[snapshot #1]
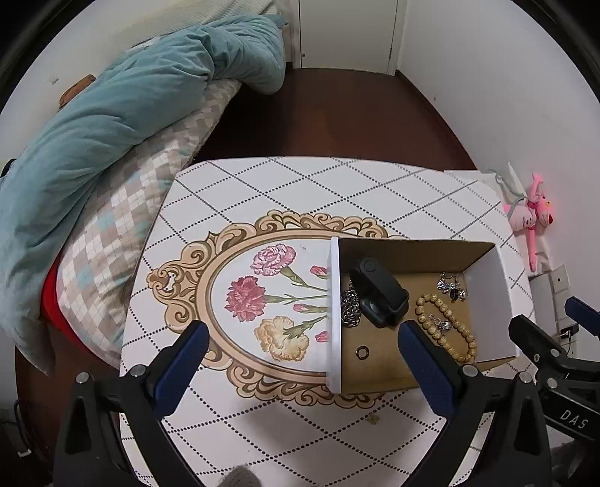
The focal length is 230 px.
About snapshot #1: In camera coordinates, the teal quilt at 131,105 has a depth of 238 millimeters.
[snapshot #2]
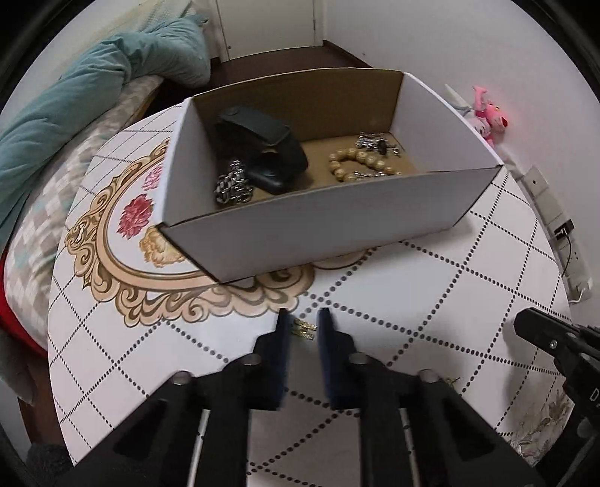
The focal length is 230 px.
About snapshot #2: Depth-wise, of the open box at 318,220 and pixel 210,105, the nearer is the open box at 318,220.
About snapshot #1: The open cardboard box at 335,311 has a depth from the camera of 156 millimeters.
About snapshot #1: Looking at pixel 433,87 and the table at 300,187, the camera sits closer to the table at 300,187.
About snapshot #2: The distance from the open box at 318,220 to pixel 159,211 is 69 millimeters.
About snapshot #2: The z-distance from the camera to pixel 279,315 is 118 millimeters.
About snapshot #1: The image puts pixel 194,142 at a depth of 401 millimeters.
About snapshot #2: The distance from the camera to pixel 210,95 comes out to 128 millimeters.
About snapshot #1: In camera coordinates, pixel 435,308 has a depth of 221 millimeters.
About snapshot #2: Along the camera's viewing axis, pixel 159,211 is 79 millimeters out.
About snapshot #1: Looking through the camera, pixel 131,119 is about 251 millimeters away.
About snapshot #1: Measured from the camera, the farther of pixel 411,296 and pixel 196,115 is pixel 196,115.
